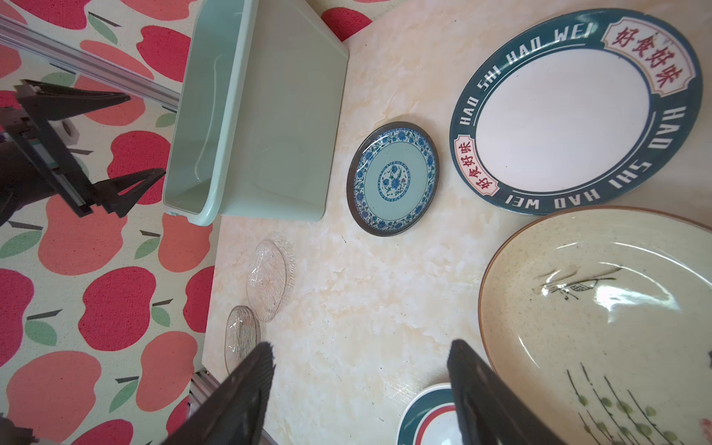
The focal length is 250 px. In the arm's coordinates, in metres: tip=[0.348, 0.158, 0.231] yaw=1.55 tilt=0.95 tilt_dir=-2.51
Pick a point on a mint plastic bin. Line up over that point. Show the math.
Mint plastic bin: pixel (265, 71)
Going straight down, the gripper lands at: (486, 306)
Error right in the image ≈ -0.203 m
Error up in the image ≈ 0.271 m
Image right, in the arm's axes = (cos(yaw), sin(yaw)) = (cos(1.55), sin(1.55)) = (0.021, 1.000)
Image up, in the arm's axes = (-sin(yaw), cos(yaw)) = (-1.000, 0.021)
Move = error right × image right + error up × image up = -0.203 × (0.021, 1.000) + 0.271 × (-1.000, 0.021) = (-0.275, -0.197) m
Target = tip + move = (0.348, 0.158) + (-0.275, -0.197) = (0.073, -0.039) m
Length of the move = √((-0.275)² + (-0.197)²) = 0.338 m
Already lined up (within 0.02 m)? 0.338 ≥ 0.02, so no
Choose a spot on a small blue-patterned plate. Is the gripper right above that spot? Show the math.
Small blue-patterned plate: pixel (391, 183)
Going straight down, the gripper lands at: (486, 306)
Error right in the image ≈ -0.113 m
Error up in the image ≈ 0.148 m
Image right, in the arm's axes = (cos(yaw), sin(yaw)) = (cos(1.55), sin(1.55)) = (0.021, 1.000)
Image up, in the arm's axes = (-sin(yaw), cos(yaw)) = (-1.000, 0.021)
Move = error right × image right + error up × image up = -0.113 × (0.021, 1.000) + 0.148 × (-1.000, 0.021) = (-0.150, -0.110) m
Target = tip + move = (0.348, 0.158) + (-0.150, -0.110) = (0.198, 0.048) m
Length of the move = √((-0.150)² + (-0.110)²) = 0.186 m
Lined up (within 0.02 m)? 0.186 ≥ 0.02, so no
